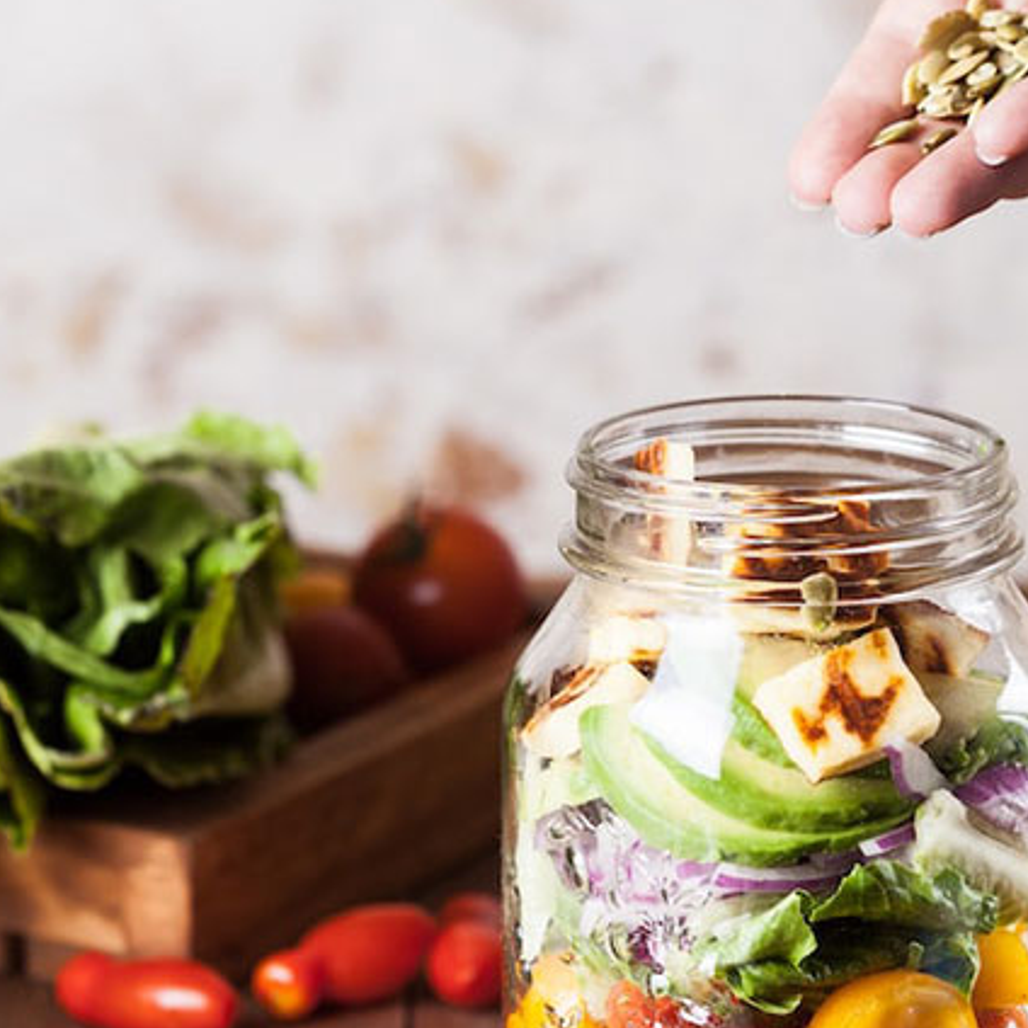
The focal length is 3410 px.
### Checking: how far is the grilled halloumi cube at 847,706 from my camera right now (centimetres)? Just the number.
55.7

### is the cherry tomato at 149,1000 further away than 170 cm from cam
no

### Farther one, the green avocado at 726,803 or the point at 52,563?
point at 52,563

